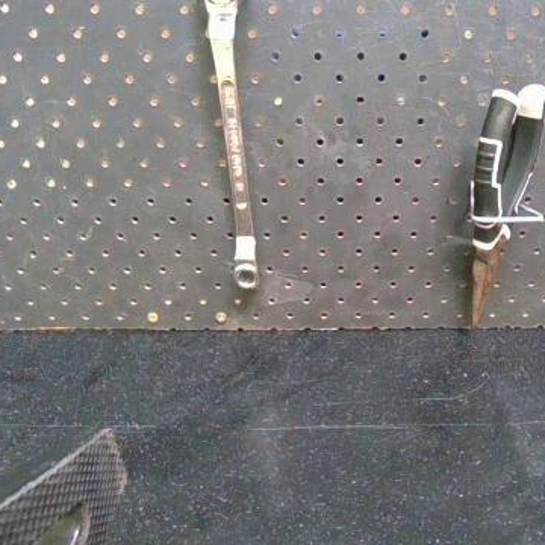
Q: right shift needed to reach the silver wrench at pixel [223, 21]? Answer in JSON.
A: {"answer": false}
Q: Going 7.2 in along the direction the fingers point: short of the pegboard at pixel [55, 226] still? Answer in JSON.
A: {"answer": true}
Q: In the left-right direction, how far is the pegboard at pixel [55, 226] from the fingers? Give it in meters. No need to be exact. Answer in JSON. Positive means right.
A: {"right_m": -0.22}
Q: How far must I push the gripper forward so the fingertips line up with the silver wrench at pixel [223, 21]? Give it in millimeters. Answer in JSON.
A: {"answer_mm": 230}
